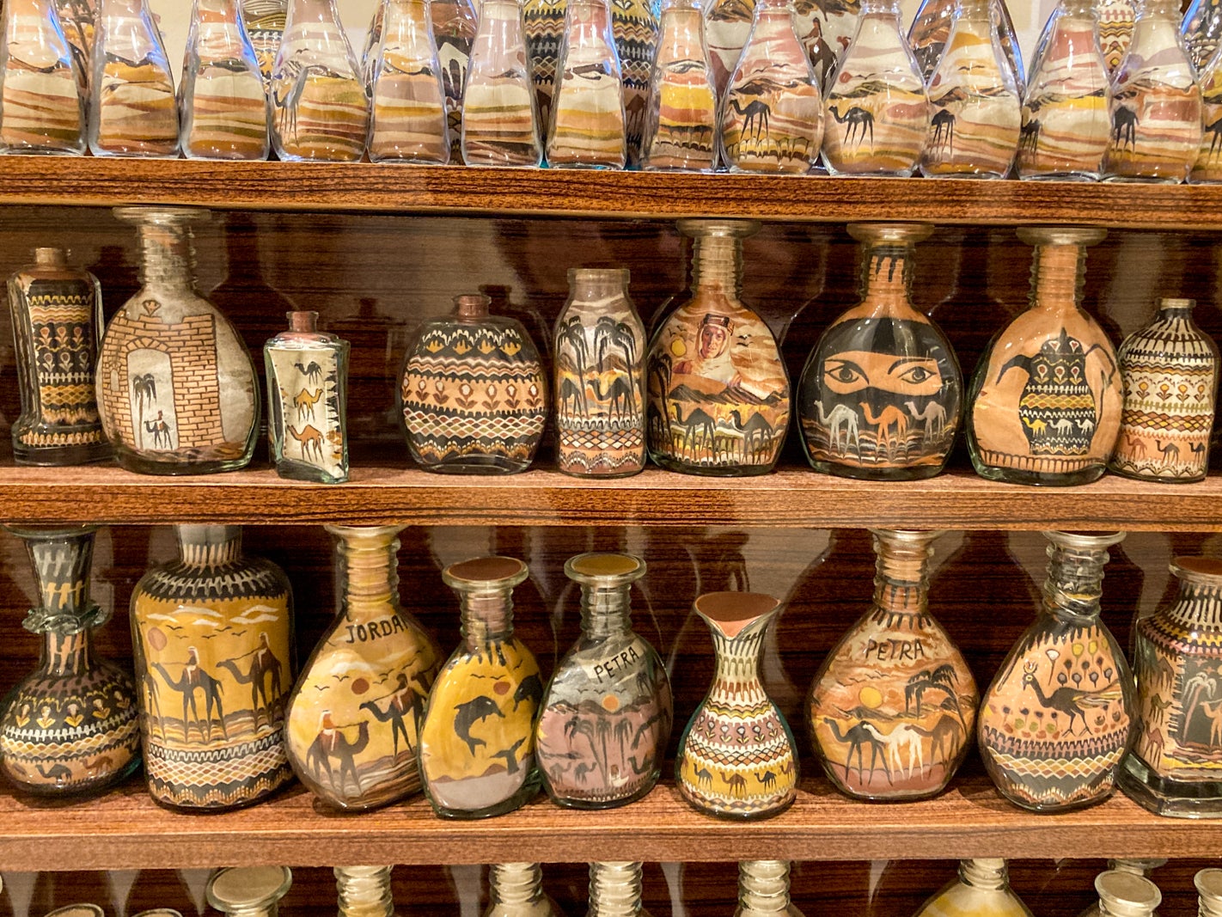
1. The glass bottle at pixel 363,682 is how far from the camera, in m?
0.740
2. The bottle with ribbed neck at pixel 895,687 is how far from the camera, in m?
0.759
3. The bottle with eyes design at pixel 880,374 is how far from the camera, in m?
0.723
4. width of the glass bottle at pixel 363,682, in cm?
7.9
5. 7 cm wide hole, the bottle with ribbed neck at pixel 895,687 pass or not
no
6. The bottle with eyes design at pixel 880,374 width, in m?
0.094
